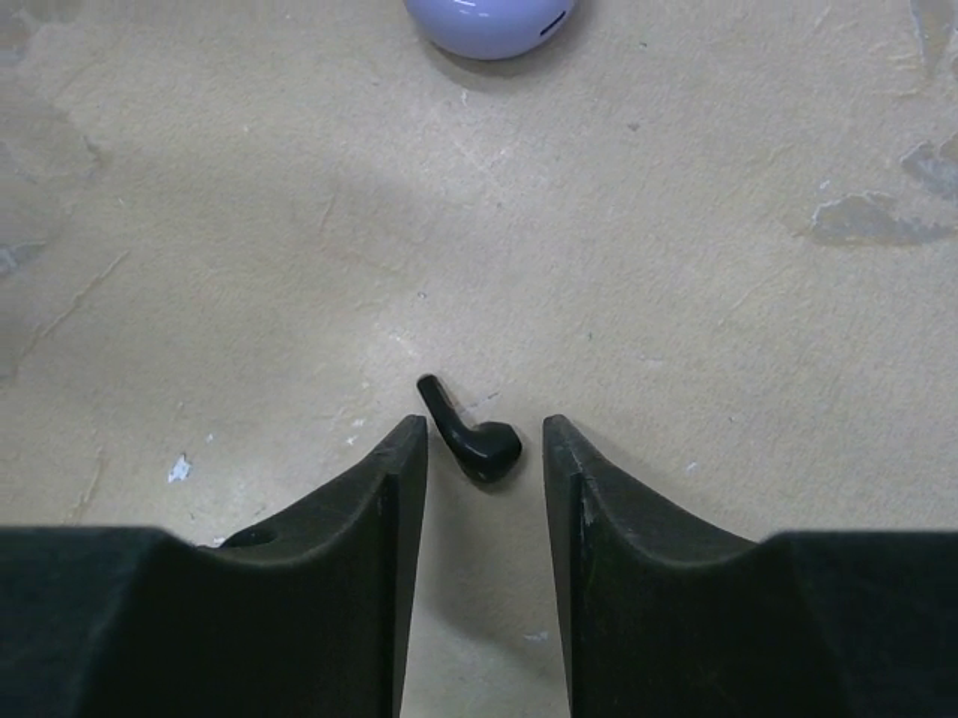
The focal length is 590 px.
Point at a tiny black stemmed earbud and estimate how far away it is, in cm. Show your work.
Location: (487, 449)
Edge pixels: (419, 381), (508, 470)
Size in pixels = sqrt((508 - 419)^2 + (470 - 381)^2) = 126 px
Physical size: about 3.3 cm
Distance = focal length * physical size / size in pixels = 590 * 3.3 / 126 = 15.5 cm
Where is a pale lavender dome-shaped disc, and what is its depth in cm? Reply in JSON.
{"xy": [470, 29], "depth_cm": 14.6}
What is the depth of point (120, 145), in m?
0.172
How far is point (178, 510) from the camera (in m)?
0.164
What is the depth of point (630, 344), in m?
0.153
